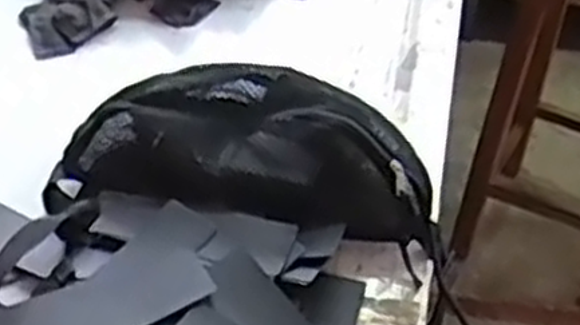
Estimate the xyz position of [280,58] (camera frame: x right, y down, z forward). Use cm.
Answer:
(-0.9, -9.8, 94.1)

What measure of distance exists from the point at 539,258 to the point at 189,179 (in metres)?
1.15

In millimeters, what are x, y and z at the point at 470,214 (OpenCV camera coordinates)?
(337, 97, 1861)

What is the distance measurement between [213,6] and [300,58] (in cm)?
10.8

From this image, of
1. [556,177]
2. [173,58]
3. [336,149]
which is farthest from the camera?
[556,177]

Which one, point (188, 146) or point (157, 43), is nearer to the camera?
point (188, 146)

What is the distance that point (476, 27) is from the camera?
7.244ft

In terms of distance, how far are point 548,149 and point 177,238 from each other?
4.148ft

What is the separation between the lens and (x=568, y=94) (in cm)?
210.7

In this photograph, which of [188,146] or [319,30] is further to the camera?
[319,30]

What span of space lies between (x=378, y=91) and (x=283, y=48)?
0.10 metres

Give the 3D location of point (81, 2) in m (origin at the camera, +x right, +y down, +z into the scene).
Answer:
(-0.202, -0.156, 0.970)

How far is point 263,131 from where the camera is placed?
767mm

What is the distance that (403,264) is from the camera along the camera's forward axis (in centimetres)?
73.6

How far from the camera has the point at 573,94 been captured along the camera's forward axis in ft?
6.96

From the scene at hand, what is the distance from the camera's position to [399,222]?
0.74 m

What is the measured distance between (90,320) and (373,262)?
20.9cm

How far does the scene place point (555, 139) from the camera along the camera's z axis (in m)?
1.84

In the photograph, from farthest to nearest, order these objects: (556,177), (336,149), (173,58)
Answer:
(556,177) > (173,58) > (336,149)

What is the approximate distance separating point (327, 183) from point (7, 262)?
24.2 centimetres

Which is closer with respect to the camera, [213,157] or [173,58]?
[213,157]

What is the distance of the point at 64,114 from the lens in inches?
33.86

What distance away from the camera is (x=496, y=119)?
1824 mm
